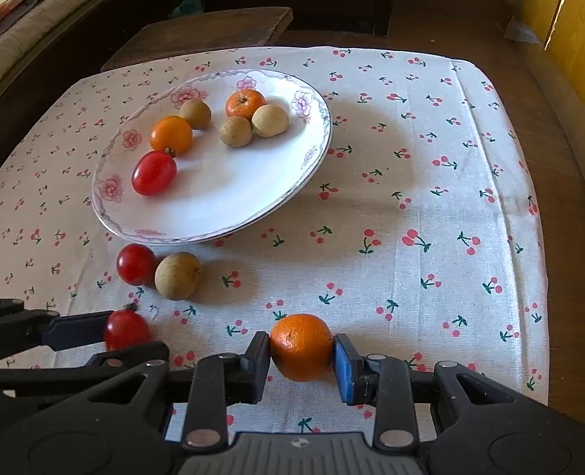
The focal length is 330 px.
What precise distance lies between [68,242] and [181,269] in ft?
0.454

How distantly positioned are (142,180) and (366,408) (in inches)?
8.31

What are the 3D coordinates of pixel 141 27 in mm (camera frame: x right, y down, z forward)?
(-354, -504, 600)

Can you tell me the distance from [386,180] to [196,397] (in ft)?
0.651

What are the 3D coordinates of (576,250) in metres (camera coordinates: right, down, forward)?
(0.543, 0.010, 0.456)

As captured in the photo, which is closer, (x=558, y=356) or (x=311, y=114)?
(x=311, y=114)

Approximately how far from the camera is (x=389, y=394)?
7.2cm

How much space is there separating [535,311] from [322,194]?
0.164 metres

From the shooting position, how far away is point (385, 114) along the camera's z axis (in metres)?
0.266

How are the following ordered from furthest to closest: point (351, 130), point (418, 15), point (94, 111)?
point (418, 15) → point (94, 111) → point (351, 130)

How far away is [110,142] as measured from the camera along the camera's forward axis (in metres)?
0.243

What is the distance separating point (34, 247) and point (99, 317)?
14.8 cm

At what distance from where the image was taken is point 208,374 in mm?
82

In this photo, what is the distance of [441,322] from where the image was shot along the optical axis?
17.1cm

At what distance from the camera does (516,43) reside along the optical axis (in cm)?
79.2

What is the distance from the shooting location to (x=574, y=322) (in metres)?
0.395

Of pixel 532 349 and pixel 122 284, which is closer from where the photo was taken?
pixel 532 349

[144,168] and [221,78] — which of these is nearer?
[144,168]

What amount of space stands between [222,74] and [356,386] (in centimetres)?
28.3

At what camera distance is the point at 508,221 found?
7.64 inches

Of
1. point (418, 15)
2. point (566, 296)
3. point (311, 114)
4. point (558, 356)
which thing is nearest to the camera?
point (311, 114)

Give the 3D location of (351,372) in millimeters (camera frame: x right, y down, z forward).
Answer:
(19, 44, 100)

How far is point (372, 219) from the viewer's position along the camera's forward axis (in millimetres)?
212
